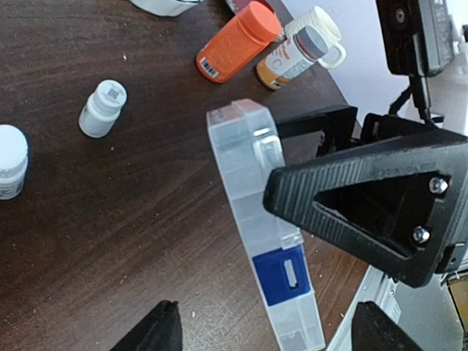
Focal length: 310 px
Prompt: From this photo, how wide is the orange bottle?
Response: Roughly 0.051 m

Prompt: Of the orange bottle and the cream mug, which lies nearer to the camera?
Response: The orange bottle

